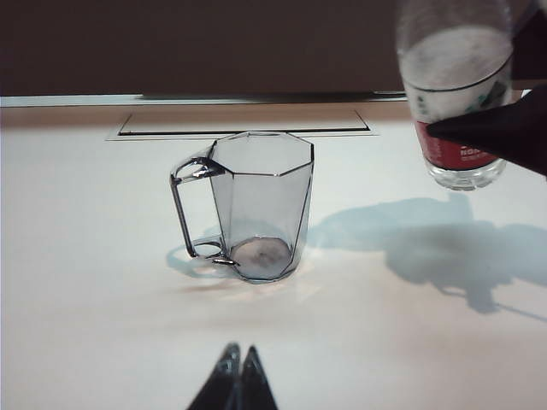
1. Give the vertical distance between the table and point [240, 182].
0.096 m
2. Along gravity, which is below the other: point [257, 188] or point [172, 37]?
point [257, 188]
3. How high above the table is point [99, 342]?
0.000 m
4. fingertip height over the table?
0.142 m
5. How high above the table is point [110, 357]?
0.000 m
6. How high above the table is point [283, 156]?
0.087 m
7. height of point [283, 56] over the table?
0.083 m
